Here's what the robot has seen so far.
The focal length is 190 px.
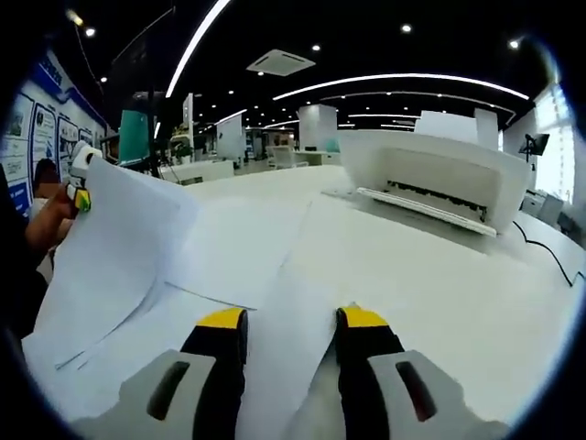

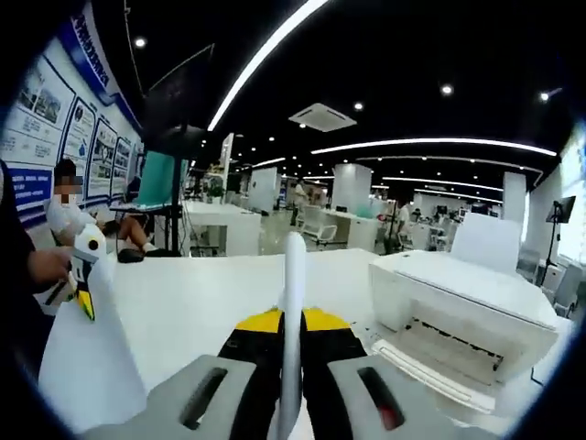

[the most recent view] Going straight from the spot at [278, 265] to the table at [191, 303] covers 354 mm.
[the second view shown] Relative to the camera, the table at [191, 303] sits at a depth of 349 mm.
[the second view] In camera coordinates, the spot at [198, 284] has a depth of 436 mm.
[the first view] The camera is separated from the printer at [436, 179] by 297 mm.
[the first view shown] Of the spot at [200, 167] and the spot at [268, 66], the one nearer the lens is the spot at [200, 167].
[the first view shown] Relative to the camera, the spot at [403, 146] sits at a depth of 286 mm.
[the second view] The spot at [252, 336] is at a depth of 74 mm.
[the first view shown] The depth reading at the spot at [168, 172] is 1736 mm.
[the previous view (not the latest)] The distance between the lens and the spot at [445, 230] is 236 mm.
